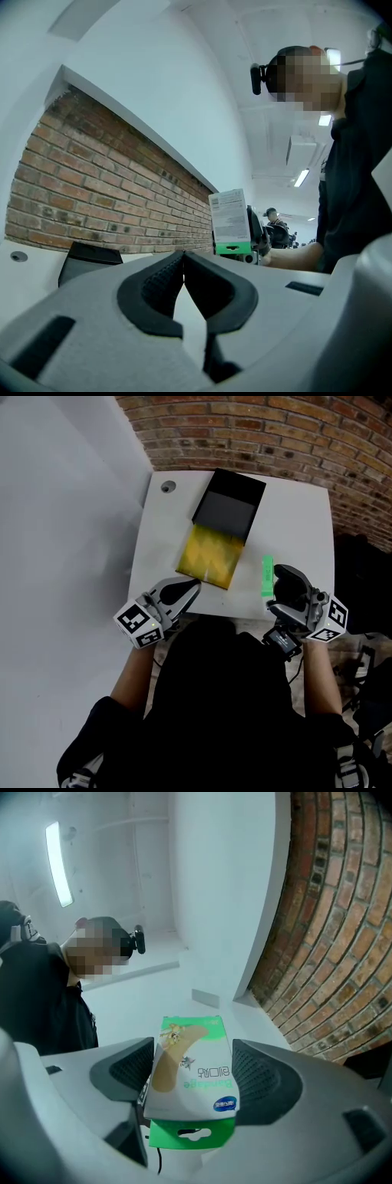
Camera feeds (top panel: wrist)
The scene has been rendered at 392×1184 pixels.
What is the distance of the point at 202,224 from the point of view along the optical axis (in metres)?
1.324

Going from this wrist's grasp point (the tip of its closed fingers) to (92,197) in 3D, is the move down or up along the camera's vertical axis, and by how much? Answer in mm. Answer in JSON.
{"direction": "up", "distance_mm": 44}

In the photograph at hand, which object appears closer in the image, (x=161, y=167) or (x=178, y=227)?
(x=161, y=167)

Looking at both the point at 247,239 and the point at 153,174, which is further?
the point at 153,174

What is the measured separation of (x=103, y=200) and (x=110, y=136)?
0.323 metres

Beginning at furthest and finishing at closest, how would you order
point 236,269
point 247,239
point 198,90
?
point 198,90 → point 247,239 → point 236,269

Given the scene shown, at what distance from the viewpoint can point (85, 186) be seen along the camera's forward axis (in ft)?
1.234

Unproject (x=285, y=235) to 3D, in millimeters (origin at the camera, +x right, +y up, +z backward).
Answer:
(755, -330, -840)

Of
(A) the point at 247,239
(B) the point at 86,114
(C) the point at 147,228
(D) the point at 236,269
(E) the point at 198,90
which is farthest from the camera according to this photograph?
(E) the point at 198,90

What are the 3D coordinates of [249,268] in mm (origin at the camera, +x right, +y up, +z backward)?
(36, -48, -68)

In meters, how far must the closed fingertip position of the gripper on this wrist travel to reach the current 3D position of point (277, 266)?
0.306

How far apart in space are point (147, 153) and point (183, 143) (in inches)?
8.98

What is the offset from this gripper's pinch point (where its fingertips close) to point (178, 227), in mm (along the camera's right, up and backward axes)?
(-139, -222, -852)

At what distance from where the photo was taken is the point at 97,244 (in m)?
0.431

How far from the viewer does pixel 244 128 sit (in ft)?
7.178

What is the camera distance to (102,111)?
1.228 feet

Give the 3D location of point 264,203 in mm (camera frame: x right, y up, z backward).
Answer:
(2629, -312, -4175)

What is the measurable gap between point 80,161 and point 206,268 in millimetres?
603

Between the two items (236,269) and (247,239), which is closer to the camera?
(236,269)

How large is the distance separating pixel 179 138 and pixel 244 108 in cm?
195.3

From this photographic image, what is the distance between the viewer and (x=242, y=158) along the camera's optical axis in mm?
2113

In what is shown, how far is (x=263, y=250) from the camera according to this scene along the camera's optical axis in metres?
0.250

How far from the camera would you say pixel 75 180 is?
339 millimetres

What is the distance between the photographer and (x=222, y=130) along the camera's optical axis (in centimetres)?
119.1

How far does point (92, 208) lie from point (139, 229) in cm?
30.8

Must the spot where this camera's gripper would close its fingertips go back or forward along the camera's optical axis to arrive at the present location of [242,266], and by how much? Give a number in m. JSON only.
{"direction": "back", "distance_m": 0.041}

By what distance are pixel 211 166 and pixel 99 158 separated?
33.76 inches
